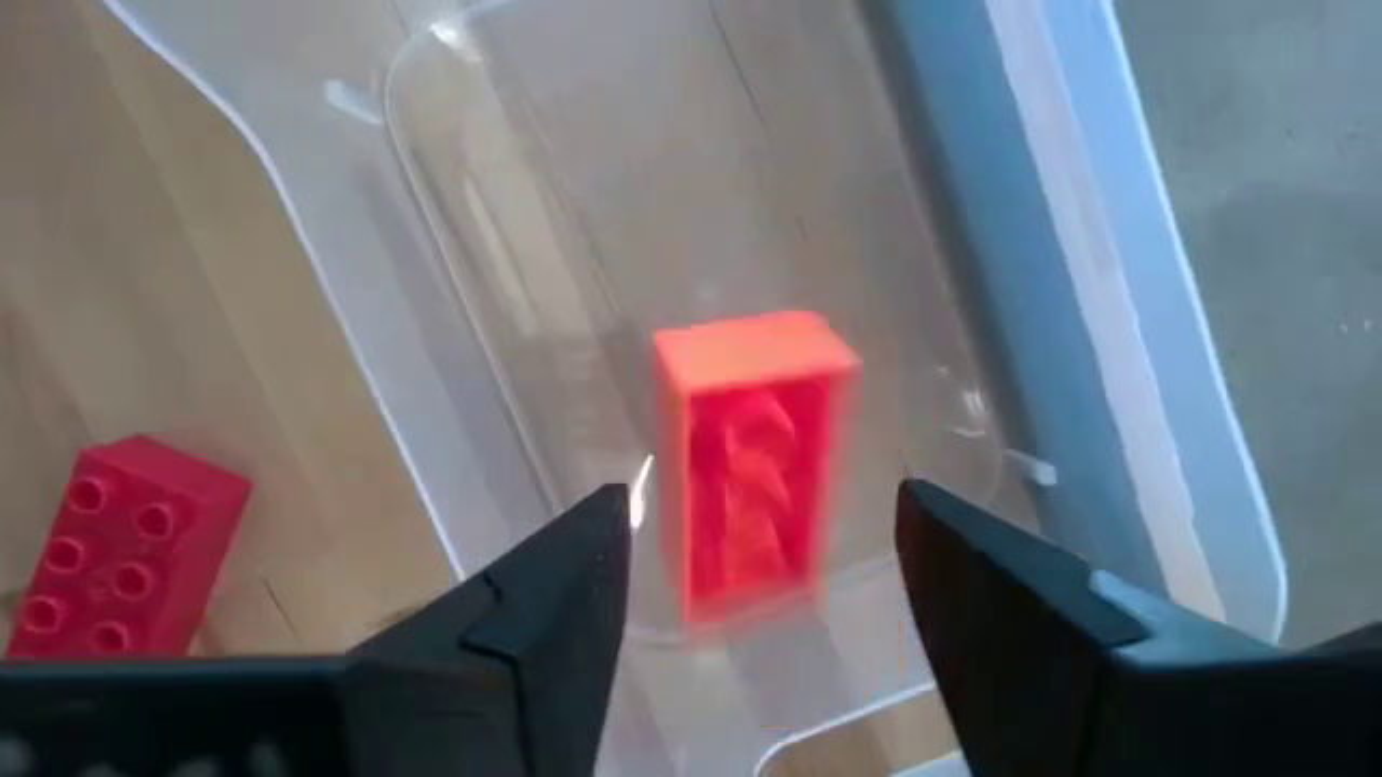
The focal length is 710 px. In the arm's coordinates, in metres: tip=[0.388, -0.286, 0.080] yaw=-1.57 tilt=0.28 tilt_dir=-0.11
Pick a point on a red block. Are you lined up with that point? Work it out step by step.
Red block: at (145, 521)
Where the gripper would land: (753, 471)
Gap right in the image ≈ -0.143 m
Gap up in the image ≈ -0.017 m
Image right, in the arm's axes = (cos(yaw), sin(yaw)) = (cos(-1.57), sin(-1.57)) = (0.001, -1.000)
Image up, in the arm's axes = (-sin(yaw), cos(yaw)) = (1.000, 0.001)
Move = gap right * image right + gap up * image up = -0.143 * (0.001, -1.000) + (-0.017) * (1.000, 0.001) = (-0.017, 0.143) m
Target = tip + move = (0.388, -0.286) + (-0.017, 0.143) = (0.371, -0.143) m
Length of the move = sqrt((-0.017)^2 + 0.143^2) = 0.144 m
Lined up (within 0.02 m)? 0.144 >= 0.02, so no
